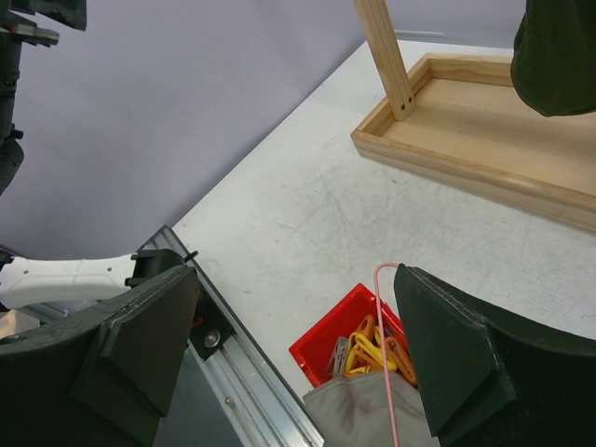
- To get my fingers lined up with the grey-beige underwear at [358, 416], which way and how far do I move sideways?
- right 64 millimetres
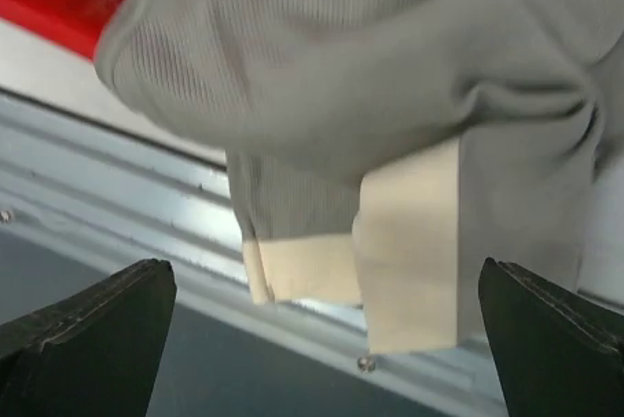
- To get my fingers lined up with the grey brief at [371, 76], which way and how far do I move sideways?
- right 17 millimetres
